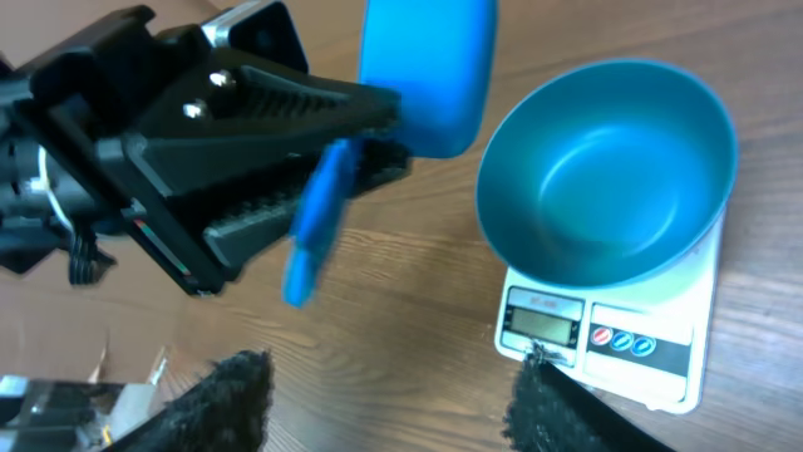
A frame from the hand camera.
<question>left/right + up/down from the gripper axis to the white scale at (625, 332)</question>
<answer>right: 170mm, then down: 130mm</answer>
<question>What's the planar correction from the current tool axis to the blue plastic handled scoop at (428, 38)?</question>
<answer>right: 10mm, then up: 71mm</answer>
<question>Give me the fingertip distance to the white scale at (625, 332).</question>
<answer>276mm</answer>
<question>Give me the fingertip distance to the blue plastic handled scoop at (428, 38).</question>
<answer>115mm</answer>
